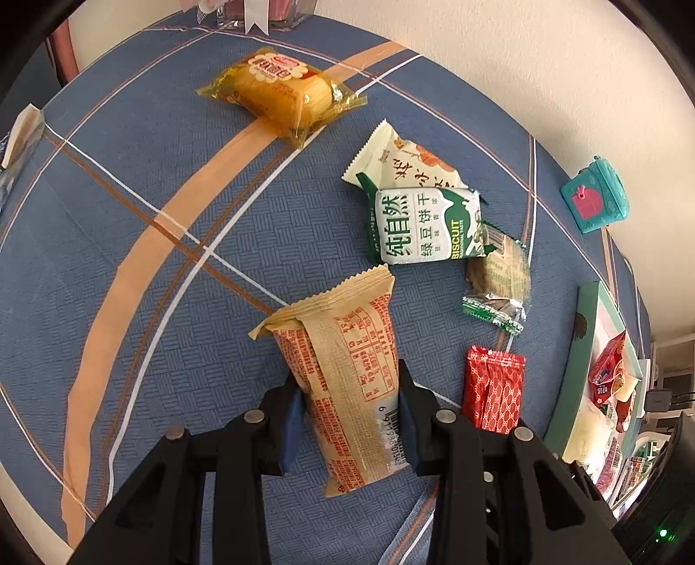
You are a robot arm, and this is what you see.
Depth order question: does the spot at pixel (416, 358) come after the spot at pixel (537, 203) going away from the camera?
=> no
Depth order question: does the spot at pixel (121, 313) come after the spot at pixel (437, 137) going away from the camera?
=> no
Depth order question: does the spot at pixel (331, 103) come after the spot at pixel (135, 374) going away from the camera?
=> yes
